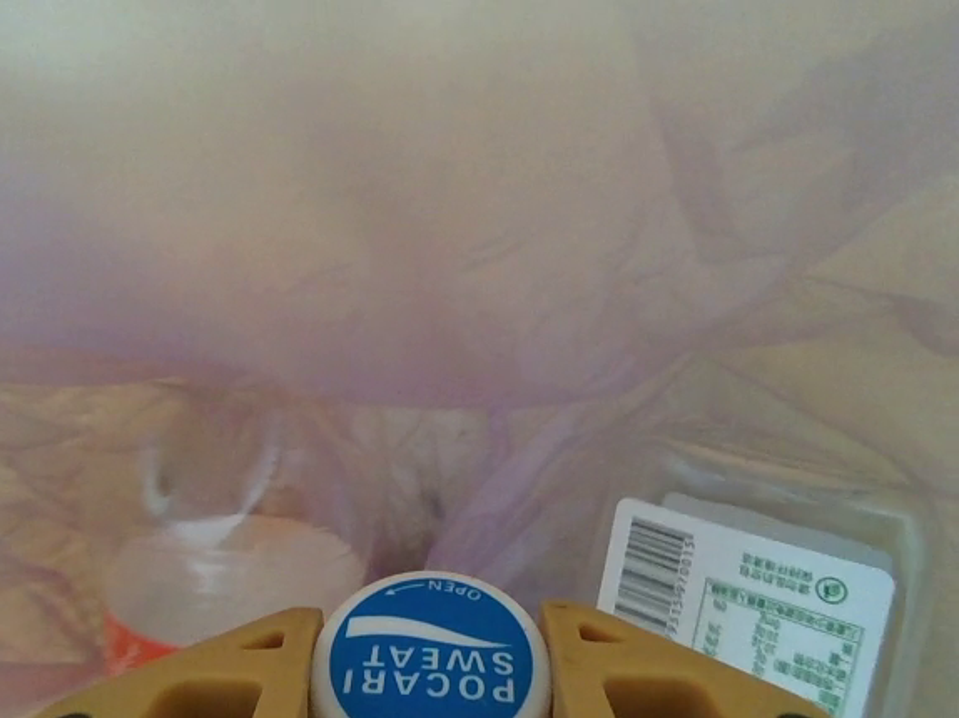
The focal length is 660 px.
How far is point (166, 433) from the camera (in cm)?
20.0
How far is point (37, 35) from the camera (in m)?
0.197
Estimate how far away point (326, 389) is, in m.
0.195
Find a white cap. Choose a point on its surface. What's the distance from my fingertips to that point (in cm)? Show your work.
Where the fingertips would meet: pixel (430, 639), depth: about 9.4 cm
White cap: pixel (430, 693), depth: about 6.3 cm
Forward = object depth - fingertip depth = 6.3 - 9.4 = -3.1 cm
Right of the fingertips: about 0.0 cm
Down from the fingertips: about -0.6 cm
Straight-line distance = sqrt(forward^2 + right^2 + down^2) = sqrt((-3.1)^2 + 0.0^2 + (-0.6)^2) = 3.2 cm
